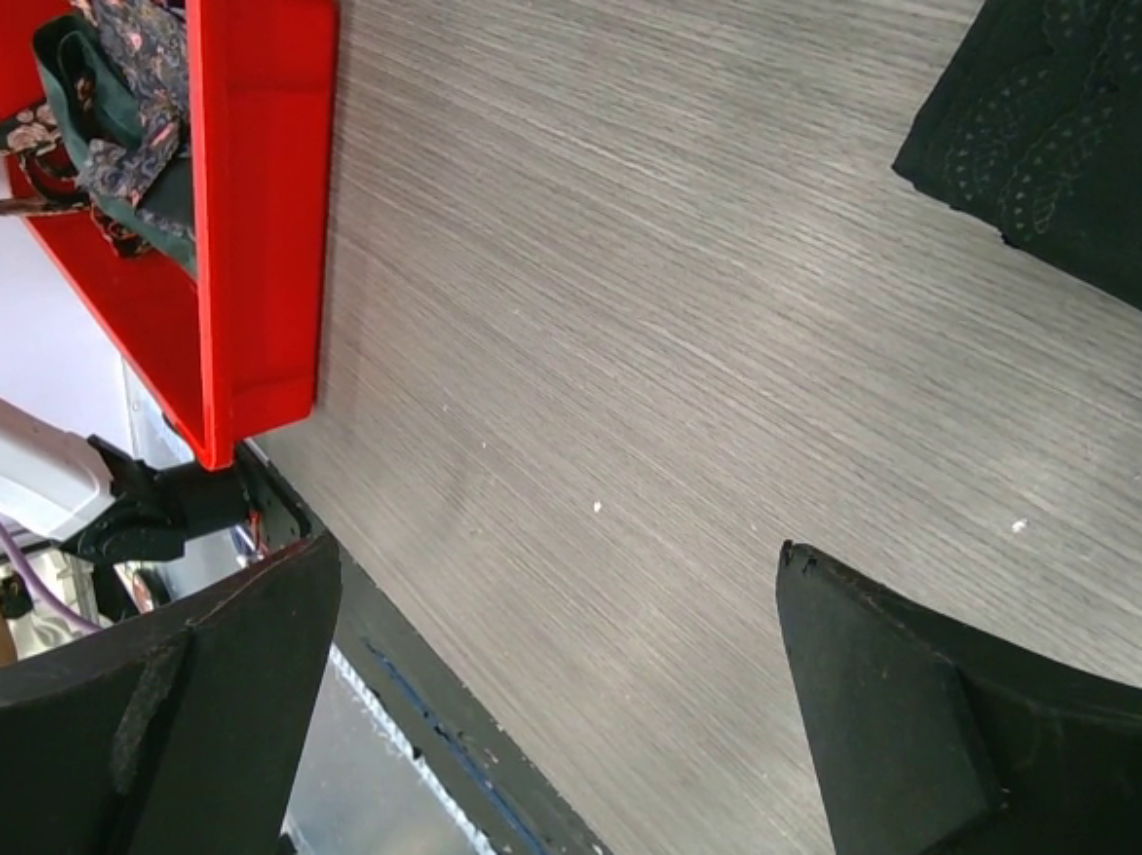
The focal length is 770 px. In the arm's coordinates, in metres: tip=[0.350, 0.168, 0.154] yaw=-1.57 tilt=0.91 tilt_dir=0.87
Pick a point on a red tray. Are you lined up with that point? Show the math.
Red tray: pixel (223, 345)
Going straight down, the gripper lands at: (866, 421)
Offset right in the picture ~ -0.340 m
Offset up in the picture ~ -0.012 m (as if seen from straight overhead; perspective puts the point's pixel above the landing spot)
Picture right, in the arm's axes = (cos(yaw), sin(yaw)) = (cos(-1.57), sin(-1.57)) = (0.001, -1.000)
Picture up, in the arm's axes = (-sin(yaw), cos(yaw)) = (1.000, 0.001)
Move = offset right * picture right + offset up * picture up = -0.340 * (0.001, -1.000) + (-0.012) * (1.000, 0.001) = (-0.012, 0.340) m
Goal = tip + move = (0.350, 0.168) + (-0.012, 0.340) = (0.338, 0.508) m
Distance to move = sqrt((-0.012)**2 + 0.340**2) = 0.340 m
Lined up (within 0.02 m)? 0.340 >= 0.02, so no
